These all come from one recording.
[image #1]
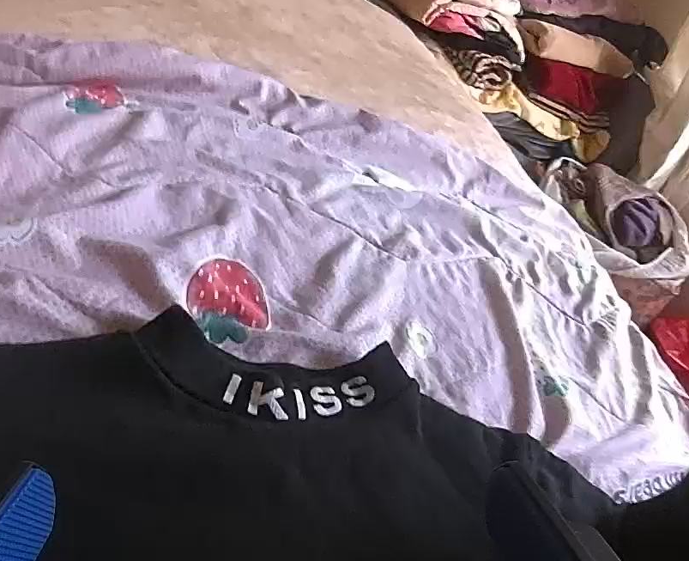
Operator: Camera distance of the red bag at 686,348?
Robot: 141.1 cm.
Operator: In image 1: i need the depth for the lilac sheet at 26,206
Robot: 29.9 cm.
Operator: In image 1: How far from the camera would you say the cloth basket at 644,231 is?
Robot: 140.3 cm.
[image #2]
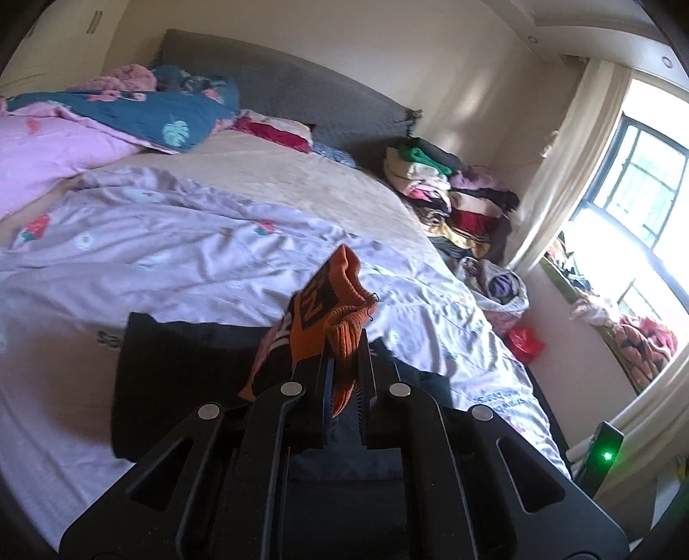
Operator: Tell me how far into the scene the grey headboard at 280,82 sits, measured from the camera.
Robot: 148.3 cm.
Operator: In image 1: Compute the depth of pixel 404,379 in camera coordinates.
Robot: 32.2 cm.
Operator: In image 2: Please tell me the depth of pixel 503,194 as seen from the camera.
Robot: 174.4 cm.
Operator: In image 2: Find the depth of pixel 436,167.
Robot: 157.8 cm.
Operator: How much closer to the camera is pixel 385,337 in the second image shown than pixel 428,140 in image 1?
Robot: 16.0 cm.
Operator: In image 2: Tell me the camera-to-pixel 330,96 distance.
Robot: 161.6 cm.
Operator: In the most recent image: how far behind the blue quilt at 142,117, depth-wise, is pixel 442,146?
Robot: 162.5 cm.
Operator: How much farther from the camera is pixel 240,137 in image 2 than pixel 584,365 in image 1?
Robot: 69.4 cm.
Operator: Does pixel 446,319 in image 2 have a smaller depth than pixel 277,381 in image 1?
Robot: No.
